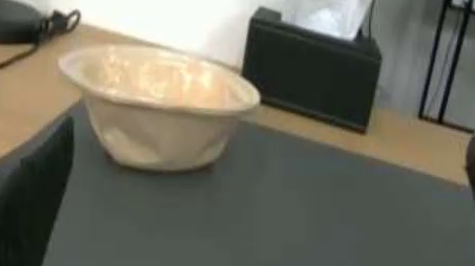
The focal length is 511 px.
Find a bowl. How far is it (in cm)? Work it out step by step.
Position in the image: (159, 105)
Edge pixels: (81, 101), (244, 119)
Span in the image = sqrt((244 - 81)^2 + (119 - 101)^2) = 164 px
Physical span: about 16.2 cm
Depth = focal length * physical span / span in the image = 511 * 16.2 / 164 = 50.5 cm
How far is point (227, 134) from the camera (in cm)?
54.5
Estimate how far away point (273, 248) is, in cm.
46.1
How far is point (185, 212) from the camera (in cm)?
48.1
